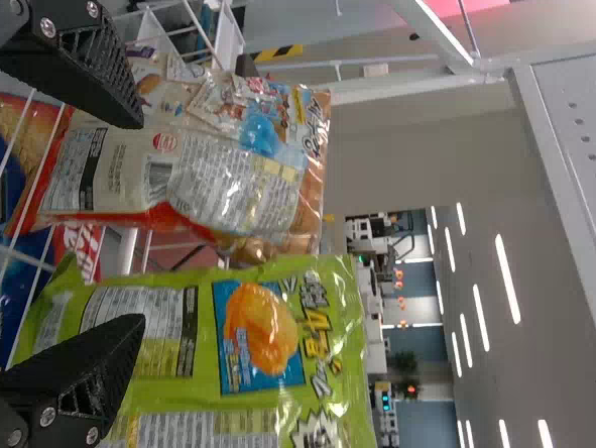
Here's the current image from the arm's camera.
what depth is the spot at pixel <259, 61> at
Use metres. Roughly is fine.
The spot at pixel <259, 61> is at a depth of 2.11m.

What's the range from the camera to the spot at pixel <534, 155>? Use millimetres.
The distance from the camera to the spot at pixel <534, 155> is 296mm.

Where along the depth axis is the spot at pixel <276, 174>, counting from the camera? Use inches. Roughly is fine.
The camera is separated from the spot at pixel <276, 174> by 11in.

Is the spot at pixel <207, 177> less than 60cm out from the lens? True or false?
true

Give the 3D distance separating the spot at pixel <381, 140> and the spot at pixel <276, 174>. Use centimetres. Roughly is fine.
The spot at pixel <381, 140> and the spot at pixel <276, 174> are 162cm apart.

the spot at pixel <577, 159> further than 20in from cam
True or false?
false

